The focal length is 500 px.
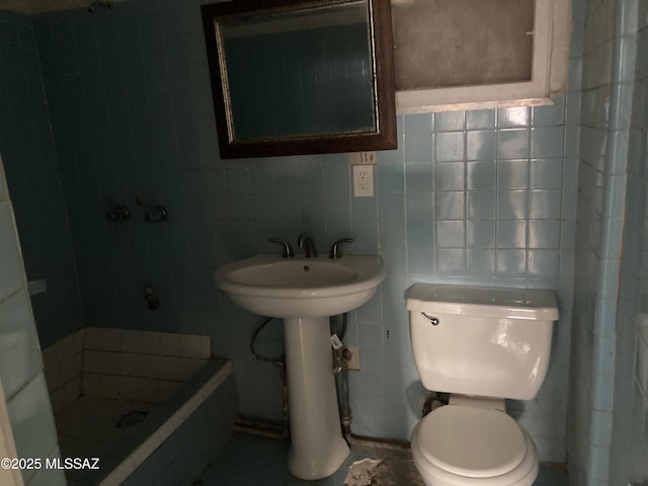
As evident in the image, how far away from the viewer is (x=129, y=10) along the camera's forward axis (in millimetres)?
2043

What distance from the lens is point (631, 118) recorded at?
3.66 feet

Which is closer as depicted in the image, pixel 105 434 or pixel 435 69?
pixel 435 69

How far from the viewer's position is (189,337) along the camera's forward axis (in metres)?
2.32

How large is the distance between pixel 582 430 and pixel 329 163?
4.06ft

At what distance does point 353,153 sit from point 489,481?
1165mm

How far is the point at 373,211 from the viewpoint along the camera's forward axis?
1.93 meters

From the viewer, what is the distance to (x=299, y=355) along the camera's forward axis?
6.26 feet

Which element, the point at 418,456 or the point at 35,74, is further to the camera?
the point at 35,74

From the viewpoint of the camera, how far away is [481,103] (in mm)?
1716

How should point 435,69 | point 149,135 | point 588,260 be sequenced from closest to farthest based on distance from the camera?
point 588,260
point 435,69
point 149,135

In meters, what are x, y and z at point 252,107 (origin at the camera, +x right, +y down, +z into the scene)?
(-0.28, -0.53, 1.97)

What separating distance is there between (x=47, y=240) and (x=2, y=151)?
16.7 inches

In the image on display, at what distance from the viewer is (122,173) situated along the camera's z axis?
223 cm

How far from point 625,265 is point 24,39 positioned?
239 cm

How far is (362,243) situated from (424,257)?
0.24 meters

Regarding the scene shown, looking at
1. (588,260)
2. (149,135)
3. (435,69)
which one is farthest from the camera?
(149,135)

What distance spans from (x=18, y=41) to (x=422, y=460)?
2.27 metres

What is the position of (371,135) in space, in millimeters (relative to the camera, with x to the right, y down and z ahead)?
(171, -392, 1832)

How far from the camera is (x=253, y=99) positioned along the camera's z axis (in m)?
1.97

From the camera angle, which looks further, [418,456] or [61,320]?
[61,320]

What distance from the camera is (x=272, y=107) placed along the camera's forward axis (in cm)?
195

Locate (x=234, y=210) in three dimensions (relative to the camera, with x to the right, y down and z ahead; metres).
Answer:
(-0.38, -0.14, 2.11)
